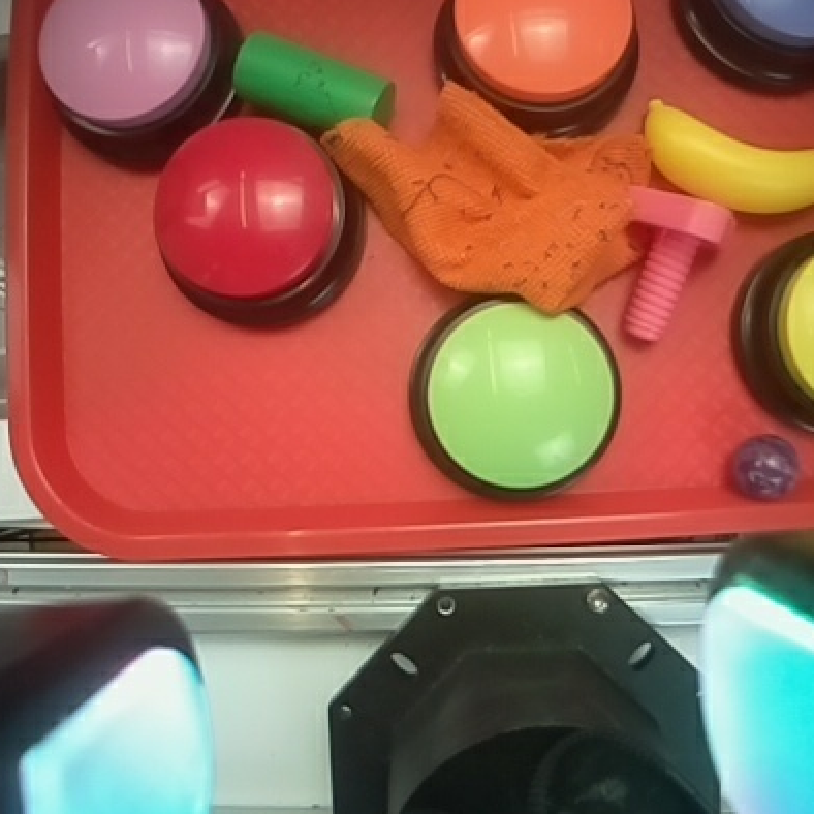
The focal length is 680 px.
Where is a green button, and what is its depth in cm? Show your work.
Location: (517, 393)
Opposite edges: (412, 382), (615, 420)
Size in pixels = sqrt((615 - 412)**2 + (420 - 382)**2) = 207 px
Physical size ~ 7.9 cm
Depth = focal length * physical size / size in pixels = 680 * 7.9 / 207 = 26.0 cm
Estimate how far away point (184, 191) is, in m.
0.25
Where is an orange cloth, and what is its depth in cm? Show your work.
Location: (494, 197)
Opposite edges: (331, 153), (639, 238)
Size in pixels = sqrt((639 - 331)**2 + (238 - 153)**2) = 320 px
Physical size ~ 12.8 cm
Depth = focal length * physical size / size in pixels = 680 * 12.8 / 320 = 27.2 cm
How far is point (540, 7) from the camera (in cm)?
25.6
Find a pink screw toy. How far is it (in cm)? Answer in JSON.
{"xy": [672, 259], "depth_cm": 26.4}
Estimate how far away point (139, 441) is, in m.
0.28
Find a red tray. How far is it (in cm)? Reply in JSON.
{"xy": [251, 484], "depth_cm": 28.1}
